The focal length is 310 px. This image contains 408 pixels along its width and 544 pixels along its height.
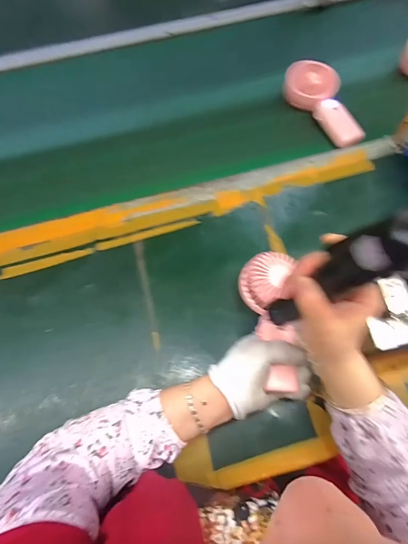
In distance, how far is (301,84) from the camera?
562 millimetres

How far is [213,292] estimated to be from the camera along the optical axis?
0.461m

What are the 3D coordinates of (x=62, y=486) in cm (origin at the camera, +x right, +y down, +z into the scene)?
(-11.7, 17.8, 25.4)

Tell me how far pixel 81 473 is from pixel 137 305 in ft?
0.718

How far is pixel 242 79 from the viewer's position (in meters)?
0.633

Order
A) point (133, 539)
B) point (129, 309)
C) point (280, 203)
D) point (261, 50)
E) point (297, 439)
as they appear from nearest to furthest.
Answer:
point (133, 539)
point (297, 439)
point (129, 309)
point (280, 203)
point (261, 50)

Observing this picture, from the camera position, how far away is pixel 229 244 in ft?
1.589

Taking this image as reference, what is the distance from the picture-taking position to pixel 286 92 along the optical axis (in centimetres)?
58.3

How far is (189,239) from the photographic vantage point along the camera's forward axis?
0.490 m

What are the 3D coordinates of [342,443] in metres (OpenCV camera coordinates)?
(0.155, 0.193, 0.344)

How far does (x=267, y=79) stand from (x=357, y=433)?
2.054ft

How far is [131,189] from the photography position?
0.714 metres

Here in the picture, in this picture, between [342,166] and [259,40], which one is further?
[259,40]

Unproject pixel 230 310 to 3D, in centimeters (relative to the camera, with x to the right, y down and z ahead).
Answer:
(3.8, 5.7, 44.9)

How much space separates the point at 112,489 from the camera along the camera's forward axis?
0.325 metres

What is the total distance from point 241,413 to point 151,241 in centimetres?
28.2

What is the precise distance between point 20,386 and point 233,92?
0.659 meters

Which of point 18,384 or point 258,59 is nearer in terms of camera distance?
point 18,384

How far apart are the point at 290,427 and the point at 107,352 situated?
0.880ft

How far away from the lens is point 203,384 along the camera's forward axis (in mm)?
352

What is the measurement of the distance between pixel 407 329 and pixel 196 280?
277 millimetres

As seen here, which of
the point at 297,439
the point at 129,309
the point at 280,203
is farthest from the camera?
the point at 280,203

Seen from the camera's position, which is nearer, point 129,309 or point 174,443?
point 174,443
